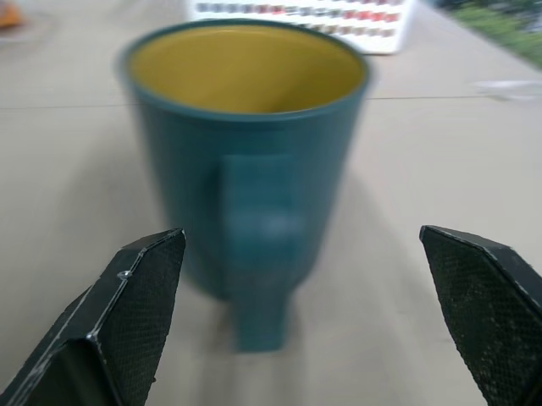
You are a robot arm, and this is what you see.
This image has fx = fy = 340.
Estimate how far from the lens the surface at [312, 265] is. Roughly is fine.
Around 14 cm.
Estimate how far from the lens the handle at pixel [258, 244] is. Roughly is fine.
Around 8 cm.
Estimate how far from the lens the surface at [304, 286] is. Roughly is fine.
Around 14 cm.
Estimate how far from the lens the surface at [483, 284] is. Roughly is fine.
Around 7 cm.
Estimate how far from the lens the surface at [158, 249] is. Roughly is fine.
Around 8 cm.
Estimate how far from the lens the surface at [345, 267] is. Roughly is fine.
Around 14 cm.
